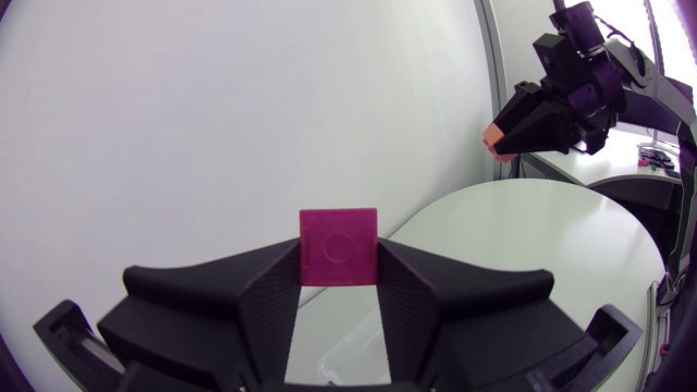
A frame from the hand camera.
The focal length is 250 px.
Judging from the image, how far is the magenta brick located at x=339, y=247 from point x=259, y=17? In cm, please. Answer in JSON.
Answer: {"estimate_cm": 51.0}
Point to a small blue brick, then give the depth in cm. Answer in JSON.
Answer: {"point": null, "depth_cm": null}
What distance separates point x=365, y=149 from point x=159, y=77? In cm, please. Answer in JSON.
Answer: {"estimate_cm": 52.5}
